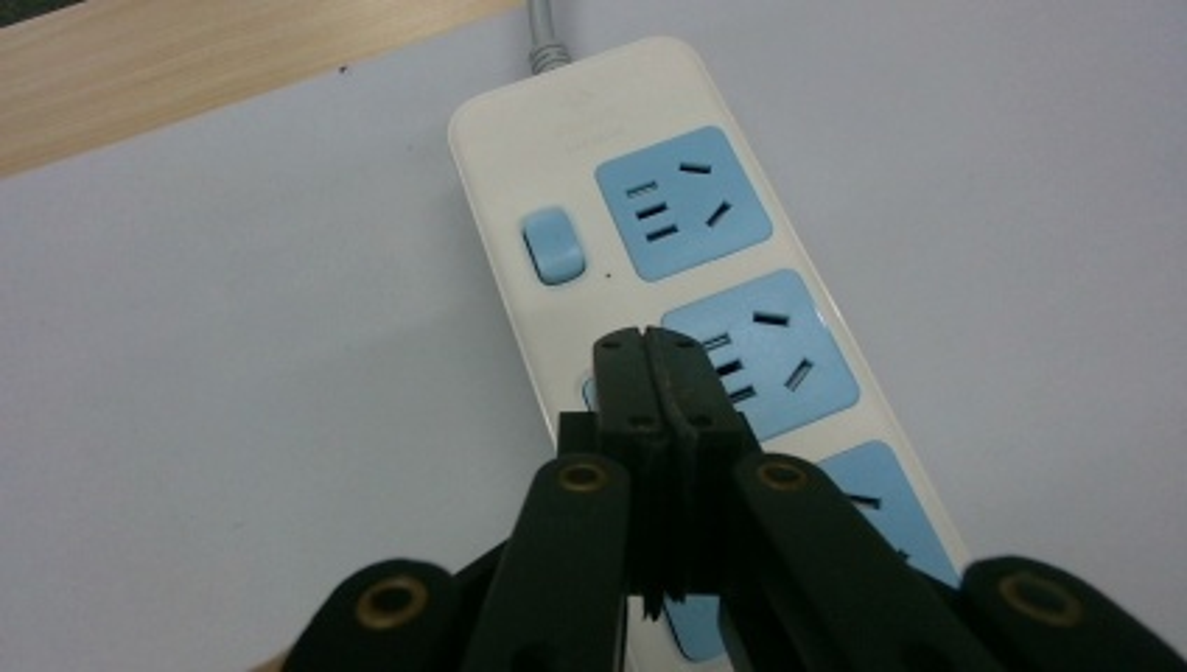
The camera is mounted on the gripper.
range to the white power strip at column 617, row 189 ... 14.7 centimetres
